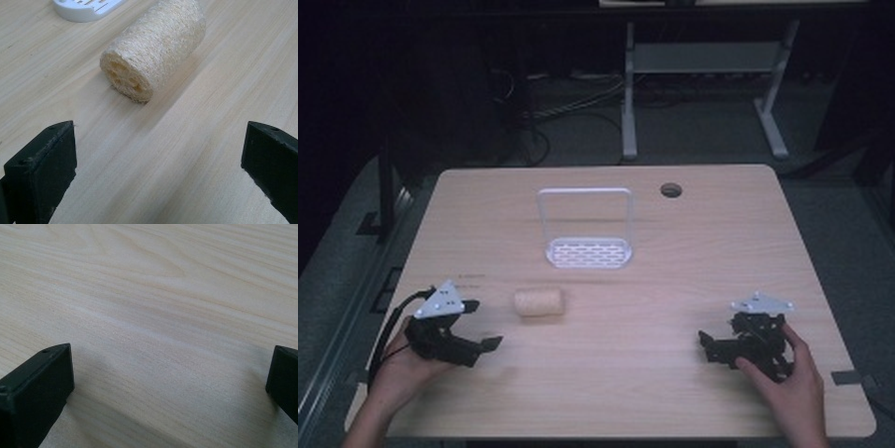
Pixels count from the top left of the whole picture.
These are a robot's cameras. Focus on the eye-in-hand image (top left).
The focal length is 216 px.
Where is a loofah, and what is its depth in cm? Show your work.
Pixel: (152, 49)
Endpoints: (131, 25), (181, 64)
Span in pixels = √((181 − 131)² + (64 − 25)²) = 63 px
True span ≈ 4.5 cm
Depth = focal length × true span / span in pixels = 216 × 4.5 / 63 = 15.4 cm
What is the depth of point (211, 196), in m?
0.135
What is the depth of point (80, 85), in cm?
18.1
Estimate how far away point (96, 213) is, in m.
0.131
